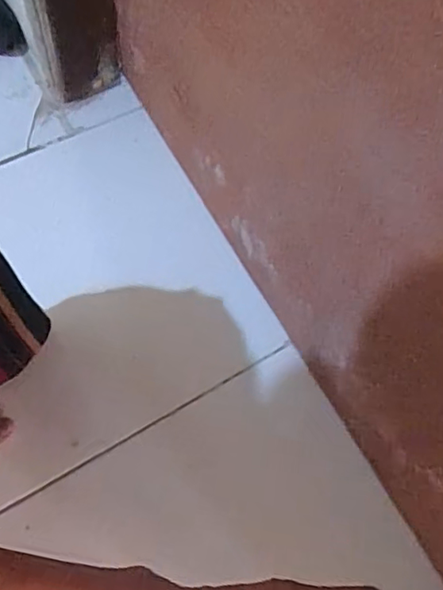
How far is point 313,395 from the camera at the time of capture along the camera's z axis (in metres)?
0.649

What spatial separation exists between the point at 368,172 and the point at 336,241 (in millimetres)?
93

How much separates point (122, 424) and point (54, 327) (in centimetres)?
13.7

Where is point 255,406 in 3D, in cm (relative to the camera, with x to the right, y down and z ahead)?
(3.8, 12.5, 66.8)

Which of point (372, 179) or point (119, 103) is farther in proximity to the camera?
point (119, 103)

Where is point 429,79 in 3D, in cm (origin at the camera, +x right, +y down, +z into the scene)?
(12.4, -12.9, 32.9)

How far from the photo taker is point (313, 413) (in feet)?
2.129

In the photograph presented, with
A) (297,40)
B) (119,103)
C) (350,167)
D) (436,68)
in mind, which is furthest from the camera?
(119,103)

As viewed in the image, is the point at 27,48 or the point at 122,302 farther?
the point at 27,48

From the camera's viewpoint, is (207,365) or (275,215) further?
(207,365)

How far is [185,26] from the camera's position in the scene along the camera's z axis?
0.606 meters

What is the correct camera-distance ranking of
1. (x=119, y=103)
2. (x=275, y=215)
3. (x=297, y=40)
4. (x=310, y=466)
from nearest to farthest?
1. (x=297, y=40)
2. (x=275, y=215)
3. (x=310, y=466)
4. (x=119, y=103)

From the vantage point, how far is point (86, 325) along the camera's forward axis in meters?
0.664

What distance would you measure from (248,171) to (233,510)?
376 mm

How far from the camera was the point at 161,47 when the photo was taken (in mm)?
663

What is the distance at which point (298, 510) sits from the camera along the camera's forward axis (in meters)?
0.642

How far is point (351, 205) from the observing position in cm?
46.3

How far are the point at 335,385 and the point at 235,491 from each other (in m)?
0.169

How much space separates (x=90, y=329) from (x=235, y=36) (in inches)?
14.32

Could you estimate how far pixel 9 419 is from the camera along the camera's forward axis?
1.977 feet

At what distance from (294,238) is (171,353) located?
205 mm

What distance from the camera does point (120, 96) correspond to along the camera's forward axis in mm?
812

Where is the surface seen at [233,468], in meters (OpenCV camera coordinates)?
(0.012, 0.194, 0.668)
